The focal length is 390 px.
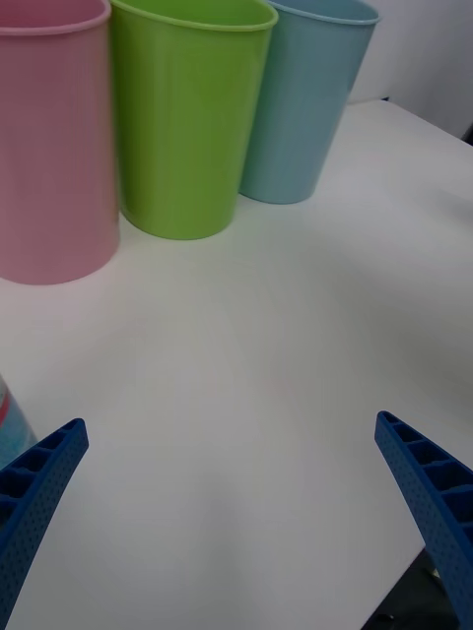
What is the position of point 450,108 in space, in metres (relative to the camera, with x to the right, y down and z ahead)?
(0.628, -0.607, 1.116)

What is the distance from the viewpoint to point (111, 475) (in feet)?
0.91

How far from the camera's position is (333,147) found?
69.3cm

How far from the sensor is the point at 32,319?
1.197 feet

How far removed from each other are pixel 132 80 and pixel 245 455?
1.120 ft

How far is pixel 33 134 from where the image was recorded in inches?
11.20

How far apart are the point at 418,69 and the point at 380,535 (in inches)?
39.81

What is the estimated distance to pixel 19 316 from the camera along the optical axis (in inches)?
14.40

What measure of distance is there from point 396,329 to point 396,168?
0.39 m

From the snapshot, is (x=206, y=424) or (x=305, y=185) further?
(x=305, y=185)

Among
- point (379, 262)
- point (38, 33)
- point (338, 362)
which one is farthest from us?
point (379, 262)

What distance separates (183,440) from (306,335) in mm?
164

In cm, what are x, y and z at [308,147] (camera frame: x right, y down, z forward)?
(9.4, -21.6, 48.9)

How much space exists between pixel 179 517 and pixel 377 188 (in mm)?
563

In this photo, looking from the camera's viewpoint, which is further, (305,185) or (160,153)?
(305,185)

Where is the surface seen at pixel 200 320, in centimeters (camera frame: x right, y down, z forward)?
(-3.5, 0.3, 38.8)

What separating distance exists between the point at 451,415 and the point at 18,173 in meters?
0.43

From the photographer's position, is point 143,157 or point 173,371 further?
point 143,157

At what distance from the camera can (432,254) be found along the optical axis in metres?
0.52

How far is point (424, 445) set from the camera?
0.12 m

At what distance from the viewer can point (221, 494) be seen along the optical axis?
28.1 centimetres

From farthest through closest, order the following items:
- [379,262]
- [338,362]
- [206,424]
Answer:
[379,262]
[338,362]
[206,424]

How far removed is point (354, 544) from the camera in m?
0.28
